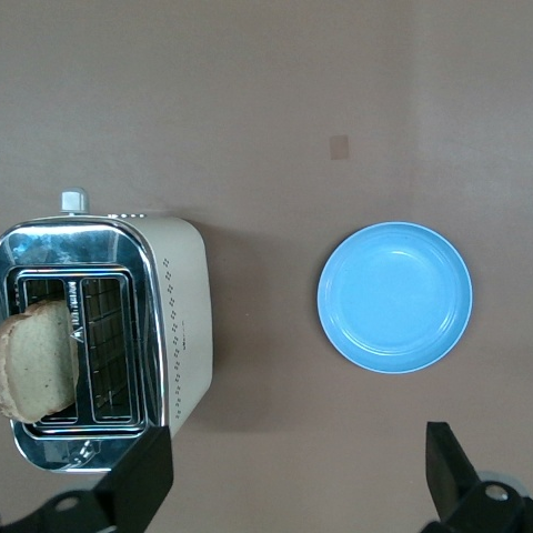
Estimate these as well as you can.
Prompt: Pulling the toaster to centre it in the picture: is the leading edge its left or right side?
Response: right

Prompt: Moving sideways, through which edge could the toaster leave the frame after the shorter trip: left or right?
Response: left

